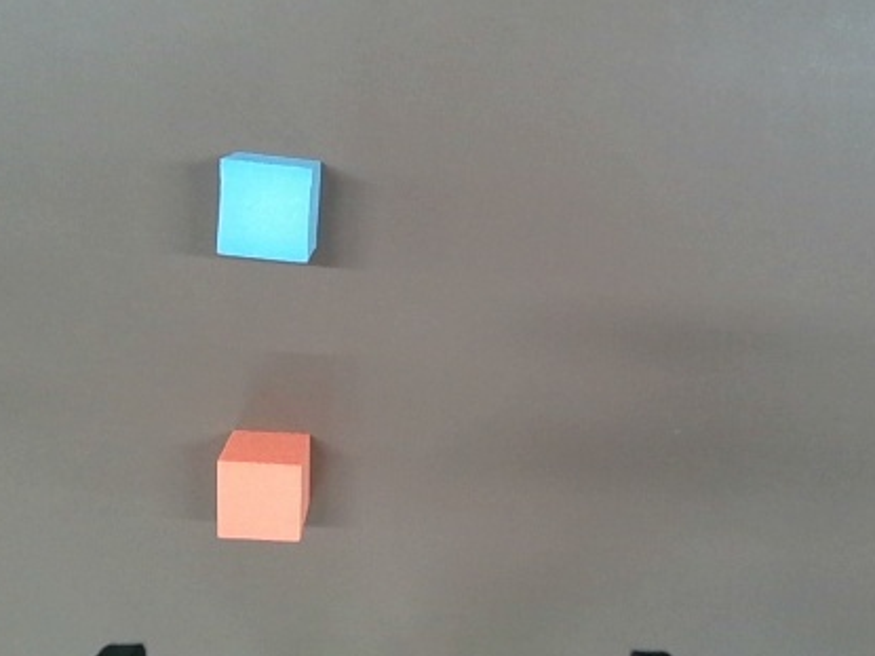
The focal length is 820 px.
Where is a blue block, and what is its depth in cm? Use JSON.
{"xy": [268, 193], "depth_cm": 52.0}
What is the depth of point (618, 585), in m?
0.704
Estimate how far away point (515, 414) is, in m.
0.645
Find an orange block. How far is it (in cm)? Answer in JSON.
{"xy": [264, 467], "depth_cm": 58.3}
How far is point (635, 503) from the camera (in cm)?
67.8
